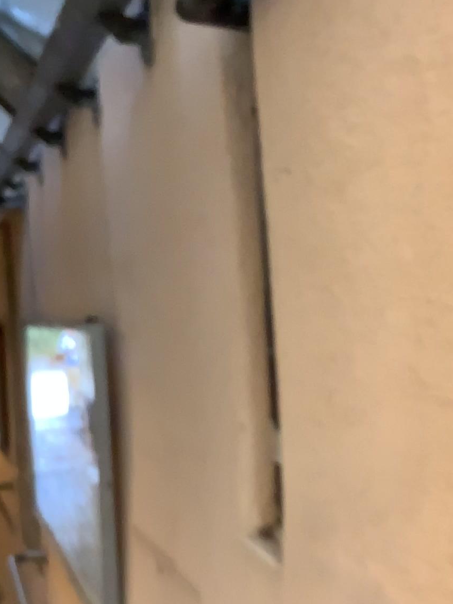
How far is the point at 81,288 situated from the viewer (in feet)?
9.29

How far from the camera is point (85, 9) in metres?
1.82

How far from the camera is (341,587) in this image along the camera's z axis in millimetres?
1062

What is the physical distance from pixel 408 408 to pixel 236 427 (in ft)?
1.99

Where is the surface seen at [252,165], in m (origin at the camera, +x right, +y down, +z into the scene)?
(0.04, -0.23, 1.44)

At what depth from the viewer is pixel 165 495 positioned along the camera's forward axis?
6.36 feet

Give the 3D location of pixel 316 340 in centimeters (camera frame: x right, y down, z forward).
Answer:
(12, 5, 112)

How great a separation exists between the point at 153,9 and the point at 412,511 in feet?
3.98

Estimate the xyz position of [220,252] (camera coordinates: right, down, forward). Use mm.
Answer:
(-9, -86, 1503)

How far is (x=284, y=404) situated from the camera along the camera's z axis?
4.11ft

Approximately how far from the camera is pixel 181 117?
1.69m

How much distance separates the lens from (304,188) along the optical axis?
1127 millimetres

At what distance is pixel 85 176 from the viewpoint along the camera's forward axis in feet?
8.76

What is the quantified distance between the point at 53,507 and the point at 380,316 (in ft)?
8.31

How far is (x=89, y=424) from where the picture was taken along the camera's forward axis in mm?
2534

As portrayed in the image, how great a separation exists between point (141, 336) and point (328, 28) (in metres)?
1.21

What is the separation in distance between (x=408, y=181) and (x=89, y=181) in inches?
72.8
